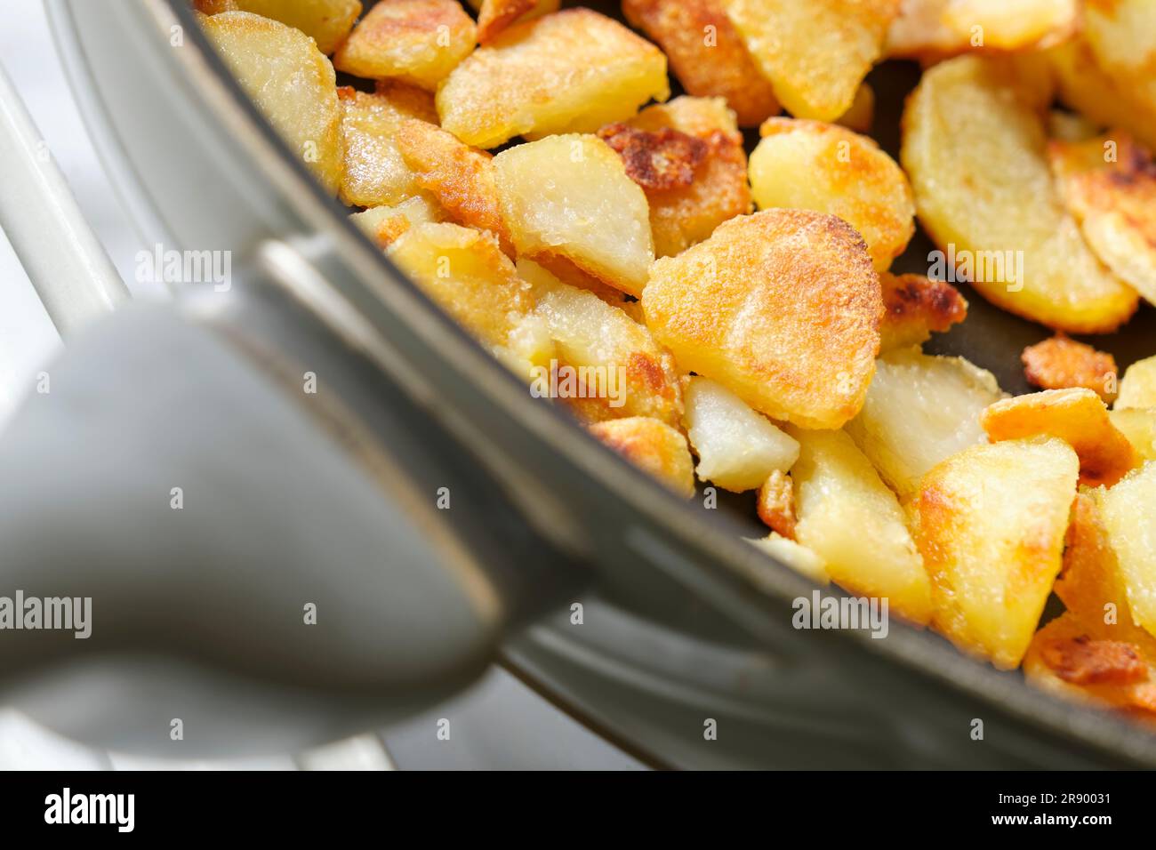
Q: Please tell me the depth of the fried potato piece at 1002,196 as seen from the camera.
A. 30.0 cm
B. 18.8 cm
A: A
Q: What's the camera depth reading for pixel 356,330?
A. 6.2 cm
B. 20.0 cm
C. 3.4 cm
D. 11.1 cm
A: B
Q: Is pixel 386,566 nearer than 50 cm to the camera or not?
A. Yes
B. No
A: A
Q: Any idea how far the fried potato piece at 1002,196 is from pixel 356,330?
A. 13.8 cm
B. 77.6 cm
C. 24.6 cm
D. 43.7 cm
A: A
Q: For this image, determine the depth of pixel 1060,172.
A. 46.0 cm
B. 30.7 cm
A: B
